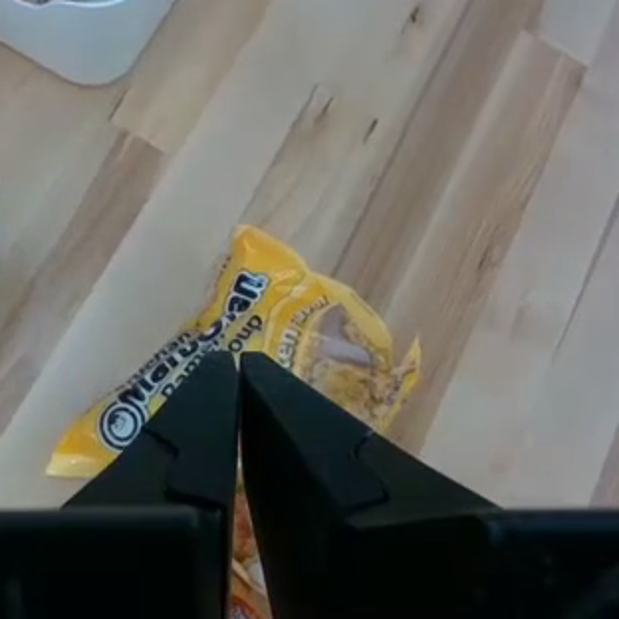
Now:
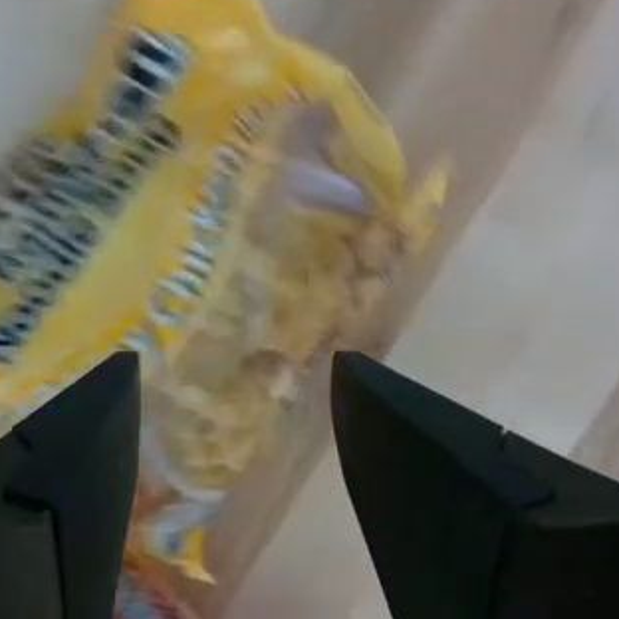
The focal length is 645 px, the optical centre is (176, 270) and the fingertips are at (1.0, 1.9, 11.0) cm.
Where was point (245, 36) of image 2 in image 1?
[296, 273]
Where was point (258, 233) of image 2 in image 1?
[311, 376]
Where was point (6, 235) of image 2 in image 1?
[174, 373]
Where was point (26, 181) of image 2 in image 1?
[186, 346]
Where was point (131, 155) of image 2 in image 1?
[239, 335]
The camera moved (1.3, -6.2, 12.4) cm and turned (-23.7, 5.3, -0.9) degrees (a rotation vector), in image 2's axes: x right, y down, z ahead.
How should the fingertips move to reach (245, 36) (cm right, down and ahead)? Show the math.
Match in image 1: (296, 273)
Lens distortion: small
Without the rotation = (296, 273) rotated by (23.7, -5.3, 0.9) degrees = (244, -6)
Parallax in y = -6 - 36 = -42 px
Pixels from centre = -6 - 270 = -276 px
Depth = (focal length * move down - pixels from centre * move ahead) / parallax = (645 * (-6.2) - (-276) * 12.4) / (-42) = (-3999 - (-3422.4)) / (-42) = -576.6 / (-42) = 13.7 cm
Right of the camera = (x - centre x) * depth / focal length = (245 - 176) * 13.7 / 645 = 1.5 cm
Down from the camera = (y - centre y) * depth / focal length = (36 - 270) * 13.7 / 645 = -5.0 cm
From the fingertips = (right, down, depth) - fingertips = (1.5, -5.0, 13.7) - (1.0, 1.9, 11.0) = (0.5, -6.9, 2.7) cm
Would the fingertips close on that exact spot? no
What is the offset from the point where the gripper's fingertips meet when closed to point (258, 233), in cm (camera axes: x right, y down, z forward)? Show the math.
Match in image 1: (311, 376)
Lens distortion: small
Without the rotation = (311, 376) rotated by (23.7, -5.3, 0.9) degrees = (251, 107)
Parallax in y = 107 - 233 = -126 px
Pixels from centre = 107 - 270 = -163 px
Depth = (focal length * move down - pixels from centre * move ahead) / parallax = (645 * (-6.2) - (-163) * 12.4) / (-126) = (-3999 - (-2021.2)) / (-126) = -1977.8 / (-126) = 15.7 cm
Right of the camera = (x - centre x) * depth / focal length = (258 - 176) * 15.7 / 645 = 2.0 cm
Down from the camera = (y - centre y) * depth / focal length = (233 - 270) * 15.7 / 645 = -0.9 cm
From the fingertips = (right, down, depth) - fingertips = (2.0, -0.9, 15.7) - (1.0, 1.9, 11.0) = (1.0, -2.8, 4.7) cm
Would the fingertips close on that exact spot? no
